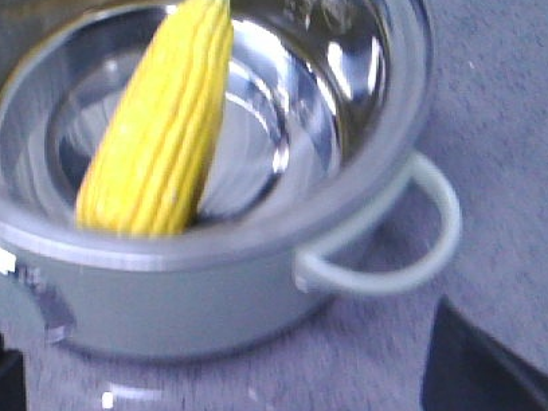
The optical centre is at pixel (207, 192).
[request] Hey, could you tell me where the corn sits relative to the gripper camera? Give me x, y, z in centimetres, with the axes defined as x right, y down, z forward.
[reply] [-2.9, -0.2, 29.2]
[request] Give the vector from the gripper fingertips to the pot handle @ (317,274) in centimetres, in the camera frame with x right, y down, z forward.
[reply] [3.7, -0.2, 12.7]
